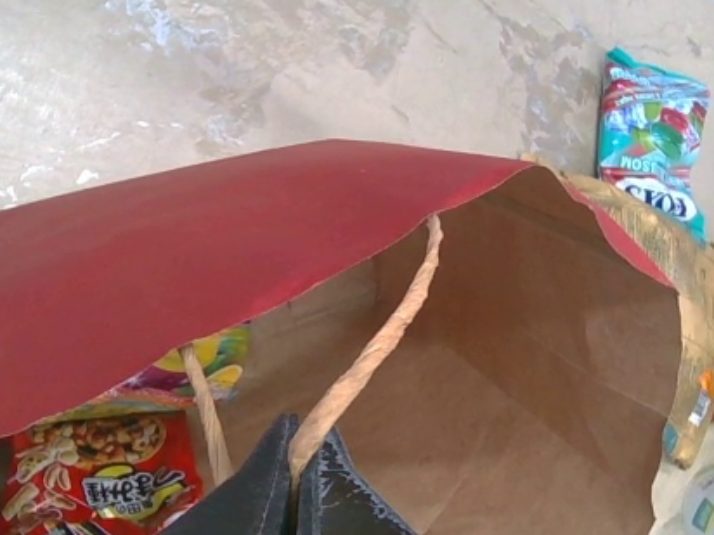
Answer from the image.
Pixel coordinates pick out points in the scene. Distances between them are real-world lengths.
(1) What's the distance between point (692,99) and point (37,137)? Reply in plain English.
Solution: It comes to 56.9 cm.
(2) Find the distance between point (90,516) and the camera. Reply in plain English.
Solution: Around 33.6 cm.
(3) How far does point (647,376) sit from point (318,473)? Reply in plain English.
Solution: I get 16.1 cm.
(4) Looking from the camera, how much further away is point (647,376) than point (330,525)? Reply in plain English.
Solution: Something like 14.3 cm.
